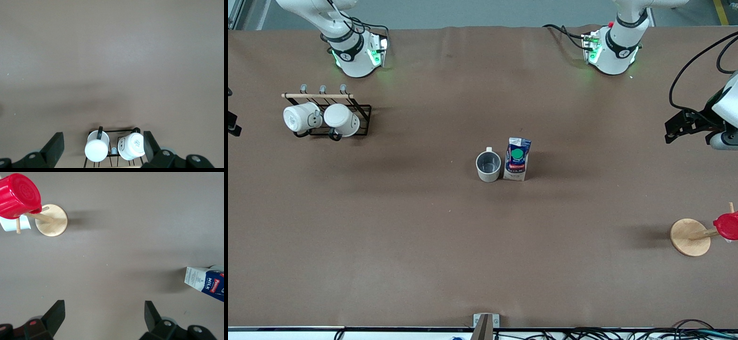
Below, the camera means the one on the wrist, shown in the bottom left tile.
Query: Please say whether the milk @ (206, 280) lies to the right of the robot's hand.
Result: yes
Query: Still short of the milk @ (206, 280) after the jaws advance 37 cm straight ahead?
Result: no
